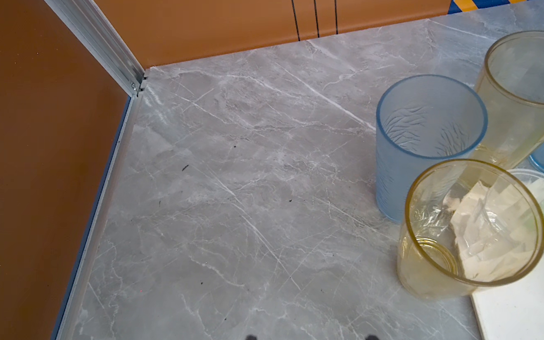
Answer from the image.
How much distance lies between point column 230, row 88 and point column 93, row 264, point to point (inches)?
12.4 inches
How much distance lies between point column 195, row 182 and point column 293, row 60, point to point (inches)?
10.1 inches
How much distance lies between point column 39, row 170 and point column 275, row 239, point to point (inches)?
13.1 inches
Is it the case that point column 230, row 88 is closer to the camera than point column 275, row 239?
No
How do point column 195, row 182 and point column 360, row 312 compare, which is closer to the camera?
Point column 360, row 312
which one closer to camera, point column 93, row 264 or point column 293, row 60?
Point column 93, row 264
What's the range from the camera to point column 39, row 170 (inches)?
16.6 inches
